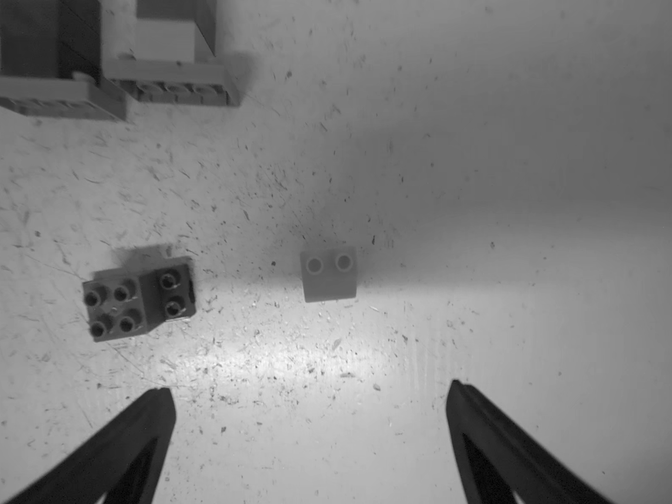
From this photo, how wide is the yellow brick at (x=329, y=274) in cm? 3.2 cm.
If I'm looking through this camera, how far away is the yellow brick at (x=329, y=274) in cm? 15.7 cm.
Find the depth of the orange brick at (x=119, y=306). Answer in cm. 15.7 cm.
